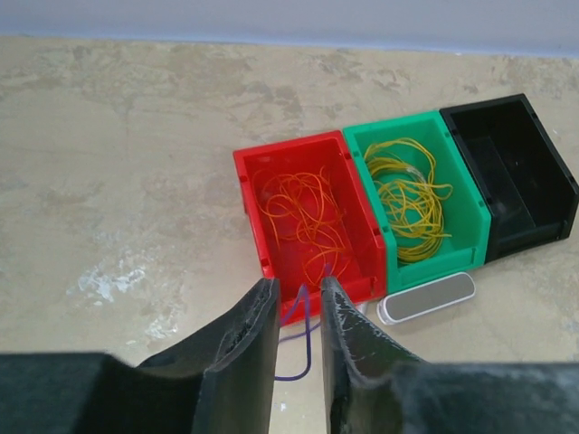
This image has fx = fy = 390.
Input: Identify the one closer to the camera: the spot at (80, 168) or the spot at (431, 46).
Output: Closer: the spot at (80, 168)
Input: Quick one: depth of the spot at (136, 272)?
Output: About 43.5 cm.
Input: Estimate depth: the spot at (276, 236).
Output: Around 44.2 cm.
